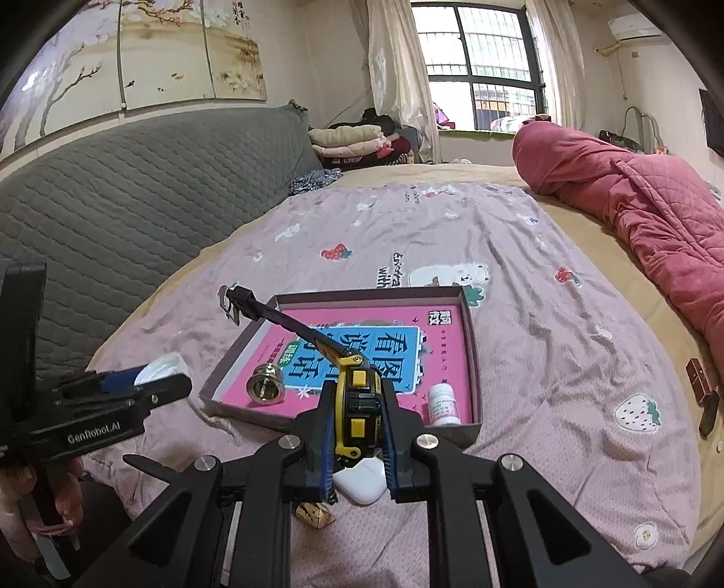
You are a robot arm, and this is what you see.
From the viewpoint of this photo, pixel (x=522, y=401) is 245 mm away.
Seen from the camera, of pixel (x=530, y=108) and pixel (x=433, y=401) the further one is pixel (x=530, y=108).
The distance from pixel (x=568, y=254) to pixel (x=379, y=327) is 445 mm.
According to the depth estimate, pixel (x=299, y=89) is 1825 mm from the camera.
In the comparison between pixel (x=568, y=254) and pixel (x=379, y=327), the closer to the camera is pixel (x=379, y=327).
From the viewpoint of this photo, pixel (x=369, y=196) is 943 mm away.
